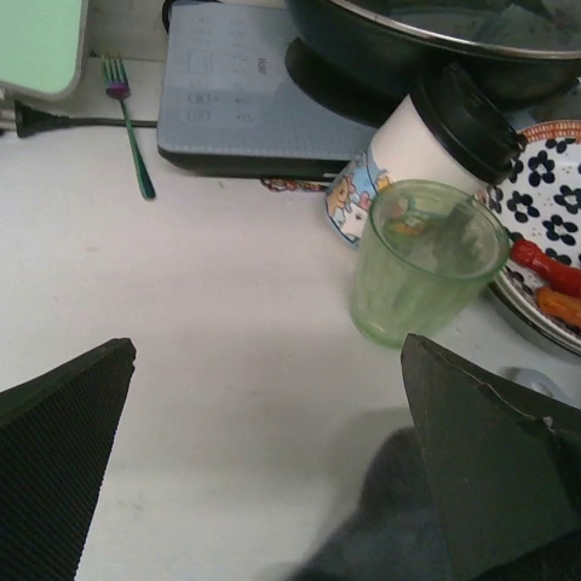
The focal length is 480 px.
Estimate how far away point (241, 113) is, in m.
0.399
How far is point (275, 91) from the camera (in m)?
0.425
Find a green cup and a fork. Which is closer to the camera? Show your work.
Green cup: at (435, 247), depth ≈ 32.4 cm
Fork: at (116, 84), depth ≈ 47.4 cm
Comparison: 32.4 < 47.4
Answer: green cup
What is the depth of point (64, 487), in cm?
10.3
